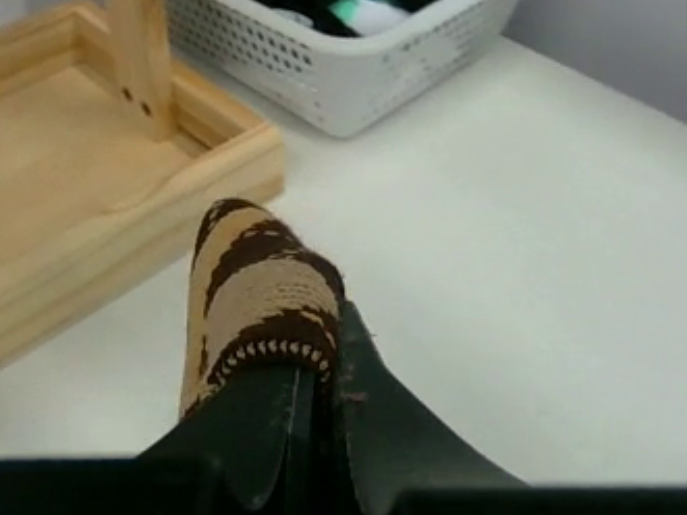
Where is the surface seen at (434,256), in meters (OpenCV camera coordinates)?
(0.056, -0.001, 0.500)

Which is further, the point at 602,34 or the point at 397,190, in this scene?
the point at 602,34

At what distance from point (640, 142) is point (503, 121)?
98 millimetres

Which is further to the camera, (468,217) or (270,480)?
(468,217)

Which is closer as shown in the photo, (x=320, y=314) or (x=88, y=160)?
(x=320, y=314)

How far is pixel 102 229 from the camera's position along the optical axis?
437 millimetres

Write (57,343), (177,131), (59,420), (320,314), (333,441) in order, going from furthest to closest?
1. (177,131)
2. (57,343)
3. (59,420)
4. (320,314)
5. (333,441)

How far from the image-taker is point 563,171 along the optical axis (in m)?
0.56

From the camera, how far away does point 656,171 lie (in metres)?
0.57

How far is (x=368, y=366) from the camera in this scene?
11.2 centimetres

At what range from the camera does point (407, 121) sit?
1.955ft

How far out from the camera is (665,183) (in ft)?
1.83

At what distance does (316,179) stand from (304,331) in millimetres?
432

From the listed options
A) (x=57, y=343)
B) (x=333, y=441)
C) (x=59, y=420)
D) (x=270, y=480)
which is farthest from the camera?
(x=57, y=343)

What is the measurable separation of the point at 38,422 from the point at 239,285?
0.32 metres

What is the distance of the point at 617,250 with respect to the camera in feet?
1.68

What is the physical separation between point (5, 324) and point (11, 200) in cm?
12.8

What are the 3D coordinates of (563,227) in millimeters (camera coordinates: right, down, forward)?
(140, -20, 523)

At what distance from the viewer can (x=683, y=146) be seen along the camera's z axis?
1.930 feet

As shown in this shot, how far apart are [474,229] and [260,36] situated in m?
0.19

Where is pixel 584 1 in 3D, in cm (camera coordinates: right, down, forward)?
(20.0, -21.3, 66.9)

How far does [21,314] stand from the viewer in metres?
0.42

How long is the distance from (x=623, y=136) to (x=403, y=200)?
18.2 cm
